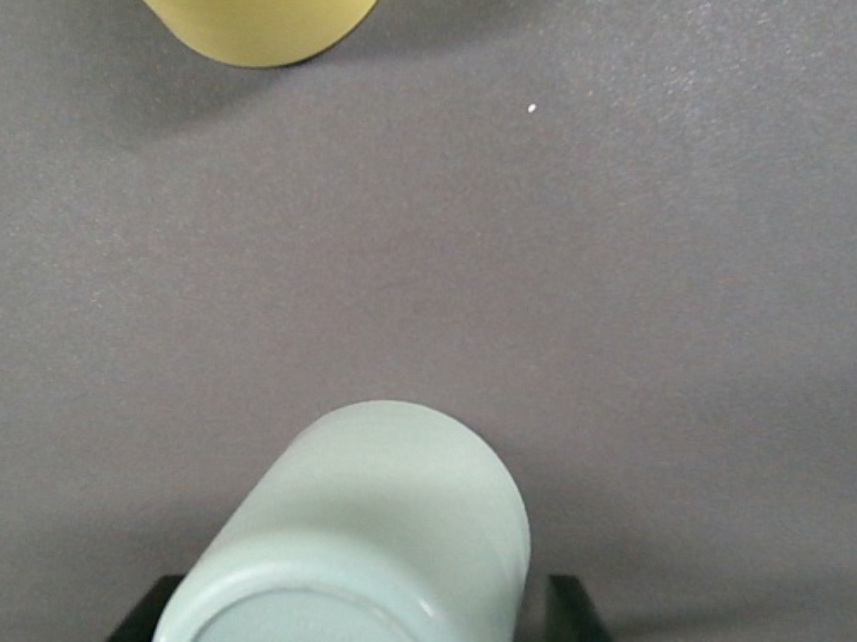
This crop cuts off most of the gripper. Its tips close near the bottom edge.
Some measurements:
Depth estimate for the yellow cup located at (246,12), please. 151 millimetres.
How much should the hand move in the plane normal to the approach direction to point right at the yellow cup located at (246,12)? 25 millimetres to the left, 143 millimetres up.
